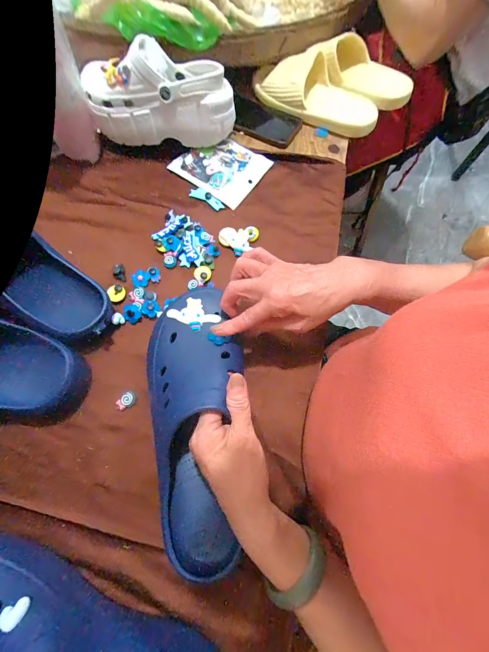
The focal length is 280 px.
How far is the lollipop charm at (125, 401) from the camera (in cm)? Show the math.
Endpoints: (133, 392), (119, 410)
Physical size ~ 2.8 cm
Size in the image = sqrt((133 - 119)**2 + (410 - 392)**2) = 23 px
Distance from the camera = focal length * physical size / size in the image = 280 * 2.8 / 23 = 34.1 cm
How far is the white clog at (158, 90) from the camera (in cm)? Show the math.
Endpoints: (83, 90), (233, 91)
Physical size ~ 24.0 cm
Size in the image = sqrt((233 - 83)**2 + (91 - 90)**2) = 150 px
Distance from the camera = focal length * physical size / size in the image = 280 * 24.0 / 150 = 44.8 cm
